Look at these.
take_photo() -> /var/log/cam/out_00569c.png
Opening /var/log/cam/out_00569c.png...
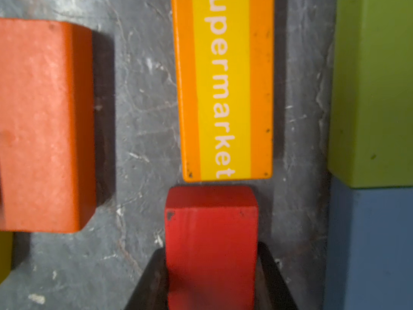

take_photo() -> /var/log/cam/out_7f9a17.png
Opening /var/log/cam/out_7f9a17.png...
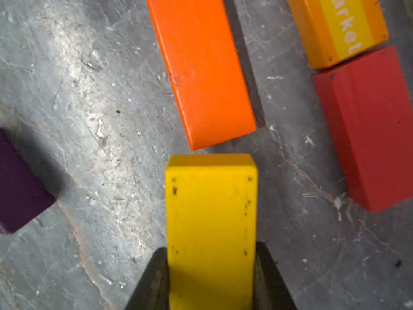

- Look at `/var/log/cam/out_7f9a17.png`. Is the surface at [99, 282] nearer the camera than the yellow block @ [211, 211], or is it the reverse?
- the yellow block @ [211, 211]
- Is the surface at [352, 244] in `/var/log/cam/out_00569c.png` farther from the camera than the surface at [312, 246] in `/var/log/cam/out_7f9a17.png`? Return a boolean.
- false
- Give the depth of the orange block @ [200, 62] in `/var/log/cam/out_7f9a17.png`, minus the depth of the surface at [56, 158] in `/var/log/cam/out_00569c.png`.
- 2.2 cm
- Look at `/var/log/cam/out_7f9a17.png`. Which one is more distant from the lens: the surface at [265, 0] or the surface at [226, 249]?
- the surface at [265, 0]
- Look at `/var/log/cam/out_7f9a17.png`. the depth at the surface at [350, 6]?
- 9.5 cm
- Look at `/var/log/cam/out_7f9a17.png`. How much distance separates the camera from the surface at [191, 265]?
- 8.8 cm
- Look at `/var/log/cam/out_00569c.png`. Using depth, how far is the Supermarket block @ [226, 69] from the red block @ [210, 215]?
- 4.2 cm
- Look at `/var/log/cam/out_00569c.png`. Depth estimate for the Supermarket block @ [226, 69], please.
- 7.1 cm
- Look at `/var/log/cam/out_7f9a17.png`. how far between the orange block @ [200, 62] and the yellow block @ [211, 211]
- 5.3 cm
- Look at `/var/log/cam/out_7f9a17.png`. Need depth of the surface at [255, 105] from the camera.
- 11.7 cm
